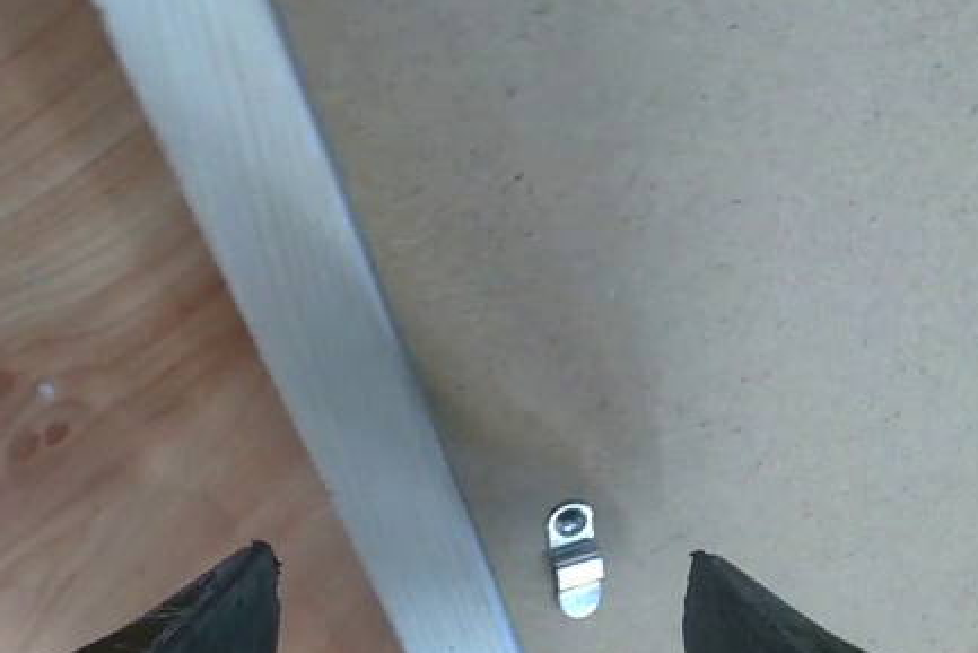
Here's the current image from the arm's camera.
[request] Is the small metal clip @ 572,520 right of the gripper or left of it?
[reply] right
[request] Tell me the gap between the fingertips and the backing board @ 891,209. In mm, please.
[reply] 84
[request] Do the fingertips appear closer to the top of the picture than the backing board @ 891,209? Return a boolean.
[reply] False
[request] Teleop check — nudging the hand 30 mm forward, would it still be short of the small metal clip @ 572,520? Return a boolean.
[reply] False
